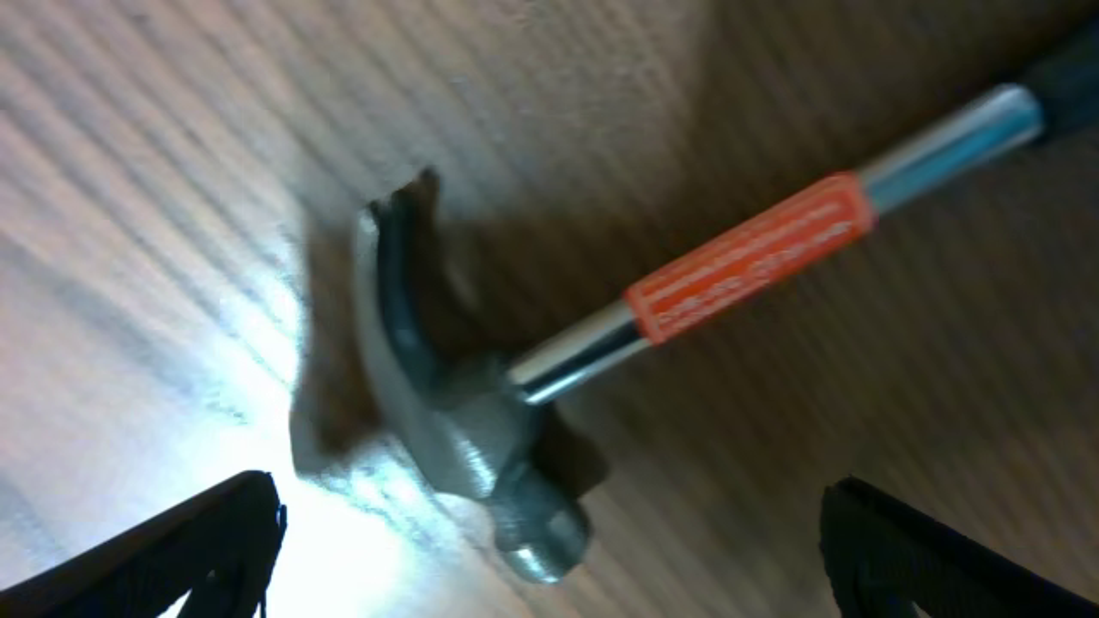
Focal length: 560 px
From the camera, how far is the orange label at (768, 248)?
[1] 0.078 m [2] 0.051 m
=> 1
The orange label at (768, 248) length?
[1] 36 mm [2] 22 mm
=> 1
